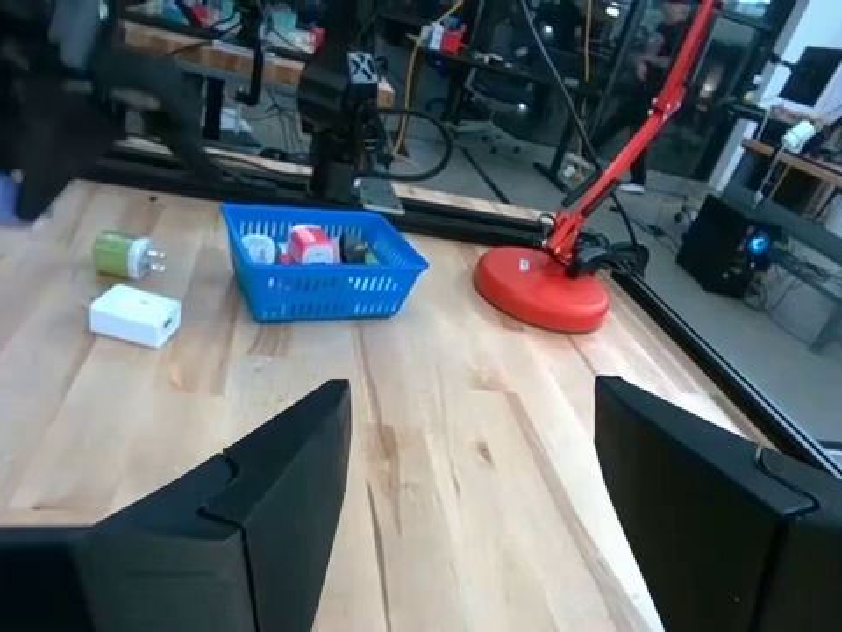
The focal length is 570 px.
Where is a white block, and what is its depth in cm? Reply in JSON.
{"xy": [135, 316], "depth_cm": 38.1}
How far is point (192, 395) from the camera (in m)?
0.36
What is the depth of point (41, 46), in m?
0.30
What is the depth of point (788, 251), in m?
3.28
